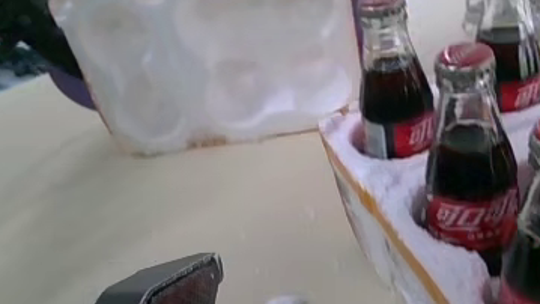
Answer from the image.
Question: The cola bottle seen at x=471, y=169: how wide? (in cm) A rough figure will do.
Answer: 4 centimetres

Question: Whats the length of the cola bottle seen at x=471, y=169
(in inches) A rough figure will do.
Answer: 4 inches

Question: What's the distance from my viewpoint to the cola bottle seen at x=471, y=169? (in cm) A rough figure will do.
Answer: 29 centimetres

